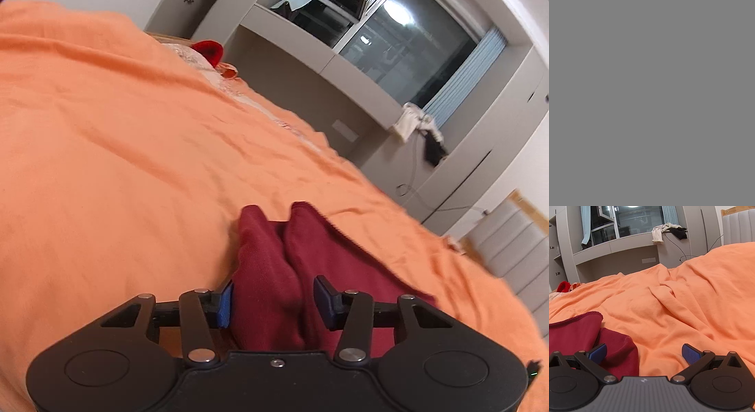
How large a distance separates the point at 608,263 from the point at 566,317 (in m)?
2.01

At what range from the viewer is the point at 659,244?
1.46 m

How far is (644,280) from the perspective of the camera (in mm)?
468

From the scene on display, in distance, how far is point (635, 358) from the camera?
0.15 metres

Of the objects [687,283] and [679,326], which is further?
[687,283]

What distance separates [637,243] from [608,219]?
913mm

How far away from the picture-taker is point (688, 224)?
1288 millimetres

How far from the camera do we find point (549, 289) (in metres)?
1.45

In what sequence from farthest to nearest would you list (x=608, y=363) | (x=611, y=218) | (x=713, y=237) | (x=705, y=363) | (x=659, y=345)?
(x=611, y=218), (x=713, y=237), (x=659, y=345), (x=608, y=363), (x=705, y=363)

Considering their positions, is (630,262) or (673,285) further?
(630,262)

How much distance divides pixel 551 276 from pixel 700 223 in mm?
2581

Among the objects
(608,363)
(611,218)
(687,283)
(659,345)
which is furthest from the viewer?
(611,218)

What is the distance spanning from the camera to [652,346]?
0.639 feet

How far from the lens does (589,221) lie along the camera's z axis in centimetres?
150.9

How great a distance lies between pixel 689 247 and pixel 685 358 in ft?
5.52

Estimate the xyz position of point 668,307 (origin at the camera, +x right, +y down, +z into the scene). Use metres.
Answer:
(0.033, -0.003, 0.235)

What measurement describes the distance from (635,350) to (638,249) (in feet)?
6.94

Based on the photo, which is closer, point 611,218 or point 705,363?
point 705,363

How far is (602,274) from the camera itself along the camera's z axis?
2.13 metres

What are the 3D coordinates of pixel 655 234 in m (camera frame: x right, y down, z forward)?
(0.068, -1.002, 1.353)

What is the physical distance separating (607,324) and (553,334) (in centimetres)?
14.0

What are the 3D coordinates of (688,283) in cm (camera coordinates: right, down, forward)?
(9.3, -6.6, 28.3)

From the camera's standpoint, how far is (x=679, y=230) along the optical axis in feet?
4.36
